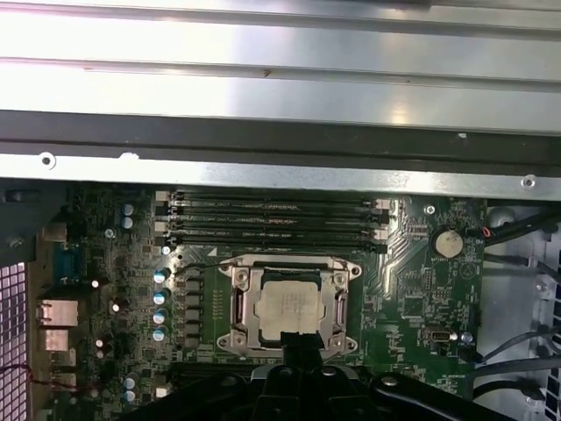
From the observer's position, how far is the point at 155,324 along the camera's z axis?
0.253 m

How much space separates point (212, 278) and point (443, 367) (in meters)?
0.187

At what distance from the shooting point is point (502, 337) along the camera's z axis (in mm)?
278

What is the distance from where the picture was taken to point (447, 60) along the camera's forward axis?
0.888ft

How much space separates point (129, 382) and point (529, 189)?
0.268 m

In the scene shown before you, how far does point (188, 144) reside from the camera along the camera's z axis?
3.84 inches

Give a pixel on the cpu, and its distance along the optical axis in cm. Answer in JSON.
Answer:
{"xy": [291, 309], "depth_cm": 24.7}

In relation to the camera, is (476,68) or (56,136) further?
(476,68)

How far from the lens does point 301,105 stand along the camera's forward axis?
0.269 meters

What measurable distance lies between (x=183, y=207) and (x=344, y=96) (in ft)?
0.490

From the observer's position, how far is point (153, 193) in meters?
0.248

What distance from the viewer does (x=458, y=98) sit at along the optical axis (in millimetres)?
271

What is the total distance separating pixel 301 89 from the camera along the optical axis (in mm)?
269

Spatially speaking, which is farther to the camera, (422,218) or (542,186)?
(422,218)

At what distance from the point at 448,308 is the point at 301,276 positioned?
11.5cm

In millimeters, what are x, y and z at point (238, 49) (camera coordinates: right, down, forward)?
(-32, -127, 265)

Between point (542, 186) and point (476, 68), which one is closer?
point (542, 186)

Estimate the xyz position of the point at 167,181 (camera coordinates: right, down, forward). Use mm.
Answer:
(-32, -9, 99)
